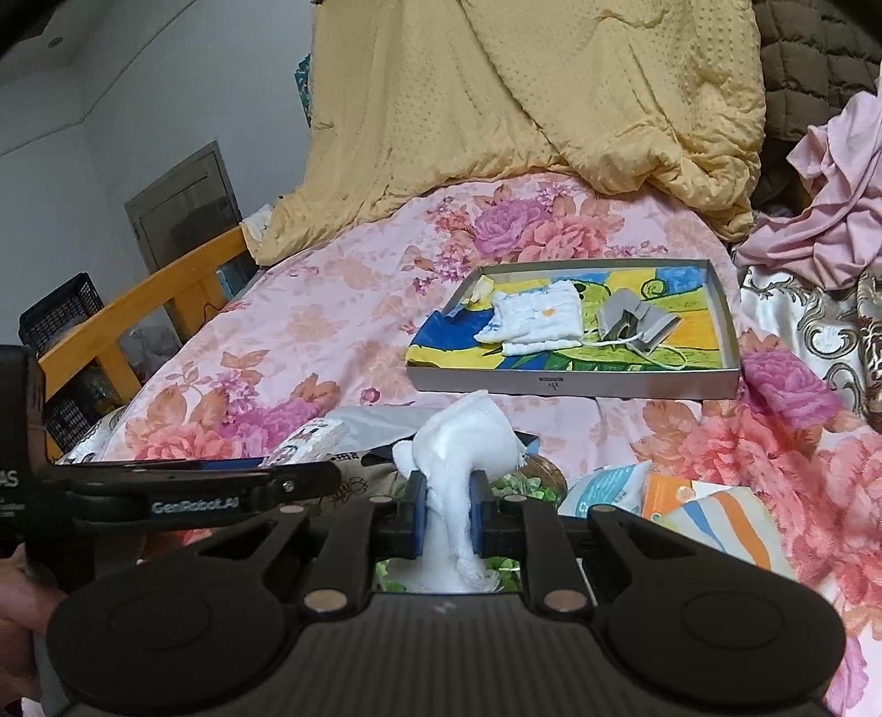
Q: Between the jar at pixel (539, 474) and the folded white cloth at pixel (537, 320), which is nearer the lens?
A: It looks like the jar is nearer.
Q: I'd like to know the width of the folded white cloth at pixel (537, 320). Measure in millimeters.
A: My estimate is 126 millimeters.
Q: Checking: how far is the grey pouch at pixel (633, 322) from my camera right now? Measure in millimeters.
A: 395 millimeters or so.
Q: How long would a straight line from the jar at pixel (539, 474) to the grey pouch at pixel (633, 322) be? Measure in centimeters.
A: Best guess: 21.3 centimeters.
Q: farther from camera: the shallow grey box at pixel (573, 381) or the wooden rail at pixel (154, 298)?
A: The wooden rail, I'd say.
